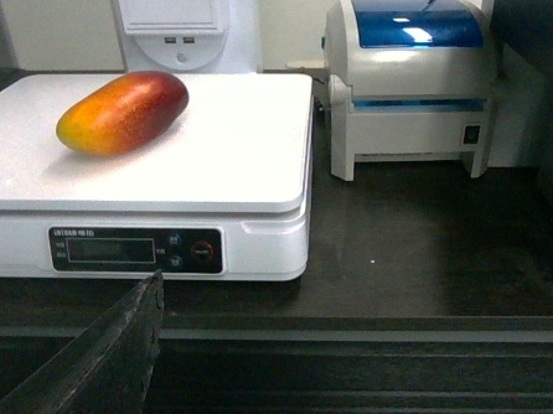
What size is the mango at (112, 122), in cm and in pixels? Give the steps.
True size ≈ 11.1 cm
Edges: (72, 148), (180, 79)
Size in pixels = sqrt((180 - 72)^2 + (148 - 79)^2) = 128 px
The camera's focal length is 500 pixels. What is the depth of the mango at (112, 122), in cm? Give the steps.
Depth = focal length * true size / size in pixels = 500 * 11.1 / 128 = 43.4 cm
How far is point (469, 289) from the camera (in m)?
0.415
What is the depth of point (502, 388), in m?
0.424
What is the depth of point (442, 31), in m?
0.502
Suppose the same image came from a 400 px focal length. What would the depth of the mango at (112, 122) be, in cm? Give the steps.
Depth = focal length * true size / size in pixels = 400 * 11.1 / 128 = 34.7 cm
